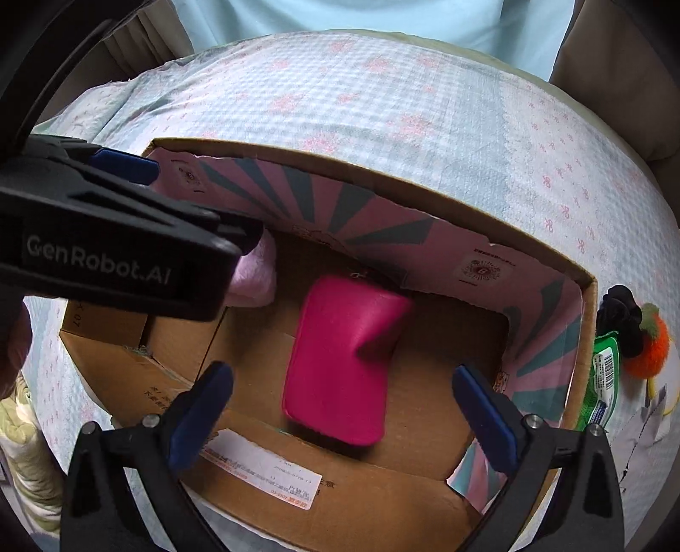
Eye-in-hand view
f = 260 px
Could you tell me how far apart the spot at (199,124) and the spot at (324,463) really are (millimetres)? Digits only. 435
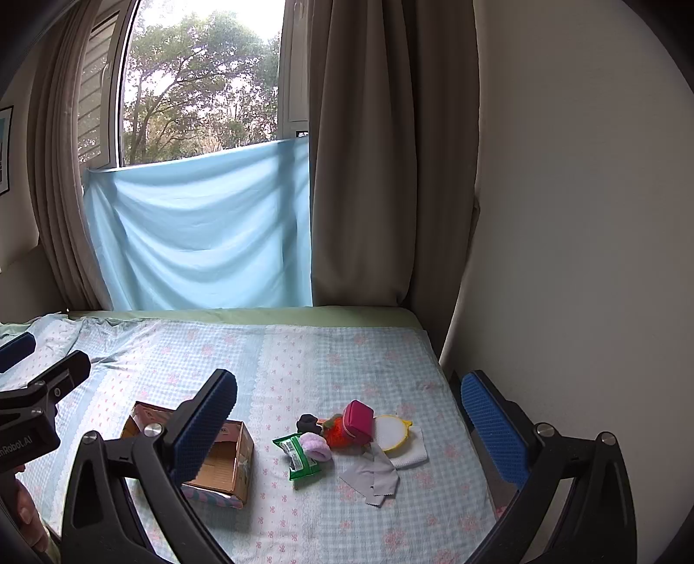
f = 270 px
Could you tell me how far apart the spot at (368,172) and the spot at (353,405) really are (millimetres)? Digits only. 649
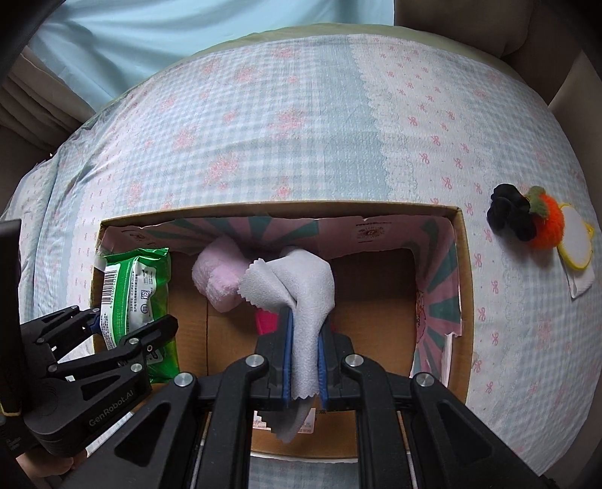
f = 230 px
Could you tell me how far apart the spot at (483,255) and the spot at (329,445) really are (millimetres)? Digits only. 242
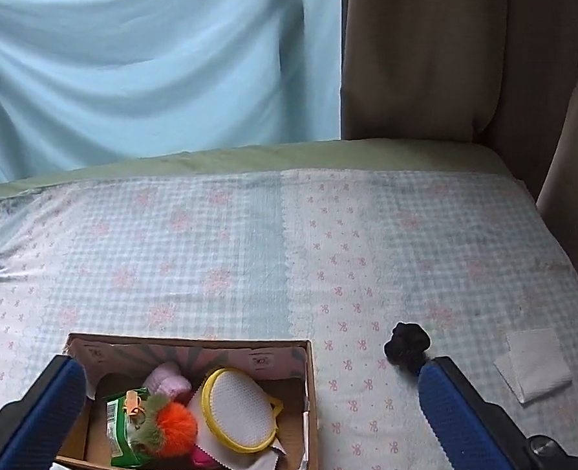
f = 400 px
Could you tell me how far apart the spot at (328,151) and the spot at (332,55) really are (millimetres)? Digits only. 314
